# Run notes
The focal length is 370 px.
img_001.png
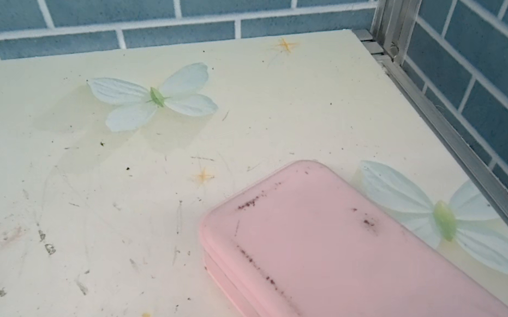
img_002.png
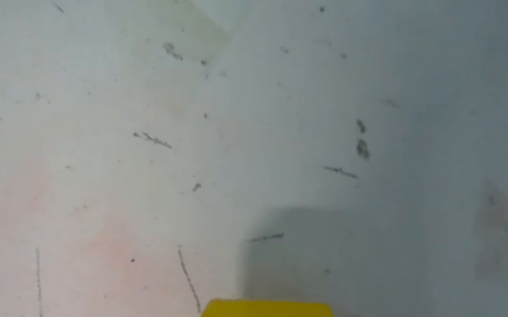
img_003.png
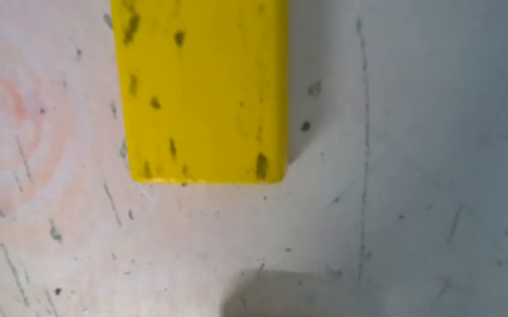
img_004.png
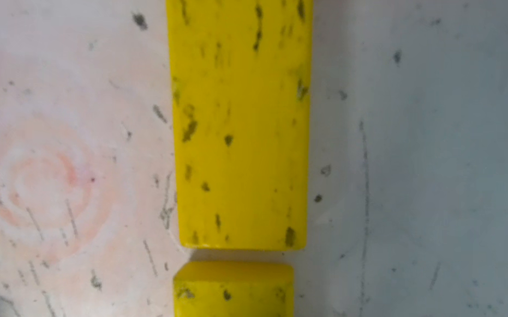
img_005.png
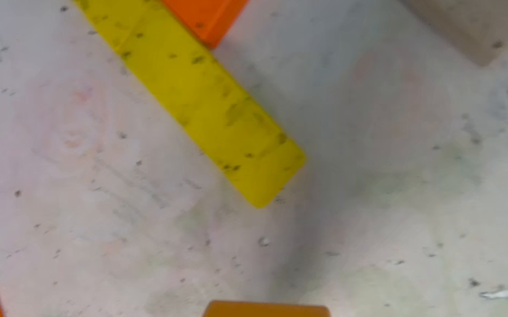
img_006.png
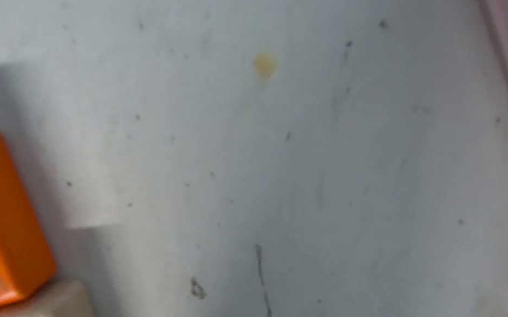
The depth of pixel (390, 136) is 3 in.
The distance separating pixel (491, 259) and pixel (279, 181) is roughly 2 in.
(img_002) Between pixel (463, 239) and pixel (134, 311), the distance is 4 in.
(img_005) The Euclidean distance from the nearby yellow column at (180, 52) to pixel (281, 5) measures 2 in.
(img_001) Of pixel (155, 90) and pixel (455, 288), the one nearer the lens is pixel (455, 288).
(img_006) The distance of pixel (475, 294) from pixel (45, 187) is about 4 in.
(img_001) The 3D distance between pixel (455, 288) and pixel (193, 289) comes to 5 in.
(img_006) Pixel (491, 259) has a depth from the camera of 3 in.
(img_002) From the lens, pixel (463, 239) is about 3 in away.
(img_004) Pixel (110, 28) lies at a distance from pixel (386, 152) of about 3 in.
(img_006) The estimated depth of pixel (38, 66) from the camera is 3 in.
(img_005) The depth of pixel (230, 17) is 7 in.
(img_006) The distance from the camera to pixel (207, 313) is 3 in.
